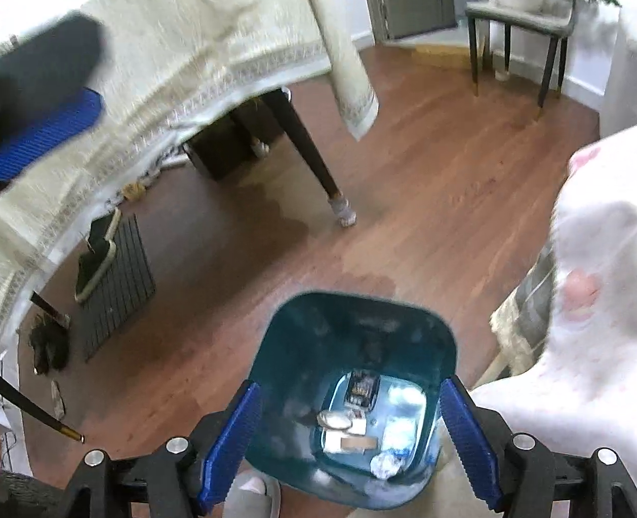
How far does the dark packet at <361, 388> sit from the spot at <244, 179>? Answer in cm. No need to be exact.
84 cm
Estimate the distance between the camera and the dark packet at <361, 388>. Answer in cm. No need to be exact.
54 cm
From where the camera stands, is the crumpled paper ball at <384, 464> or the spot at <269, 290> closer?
the crumpled paper ball at <384, 464>
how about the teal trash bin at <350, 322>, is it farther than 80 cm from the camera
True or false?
false
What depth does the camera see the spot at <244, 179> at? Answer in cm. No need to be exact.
108 cm
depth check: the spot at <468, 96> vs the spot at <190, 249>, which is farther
the spot at <468, 96>
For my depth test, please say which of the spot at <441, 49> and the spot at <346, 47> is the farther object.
the spot at <441, 49>
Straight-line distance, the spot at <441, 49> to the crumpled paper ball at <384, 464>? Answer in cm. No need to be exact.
178 cm
